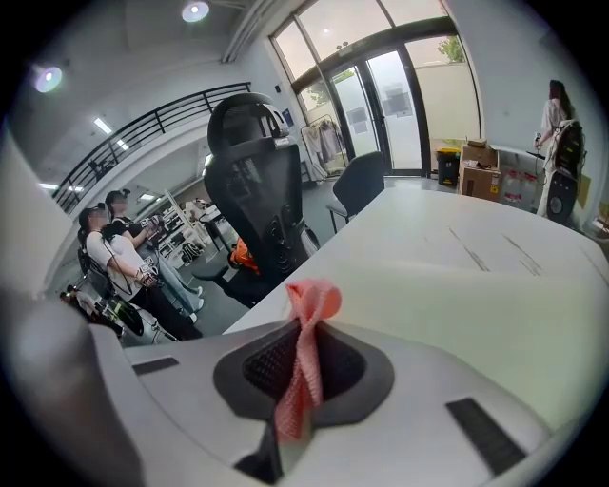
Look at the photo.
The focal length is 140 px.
distant one of the spot at pixel column 314, row 126, the spot at pixel column 256, row 222	the spot at pixel column 314, row 126
Euclidean distance the spot at pixel column 312, row 183 to the spot at pixel column 258, row 132	3.775m
measured depth of the spot at pixel column 284, row 307	0.206m
depth of the spot at pixel column 238, row 224	0.357m
the spot at pixel column 258, row 132 depth value	0.371m
the spot at pixel column 368, row 138 distance from the spot at pixel column 256, row 222	3.256m
the spot at pixel column 368, row 138 depth (from camera)	2.388m
camera-to-spot at pixel column 312, row 183 distance	3.836m
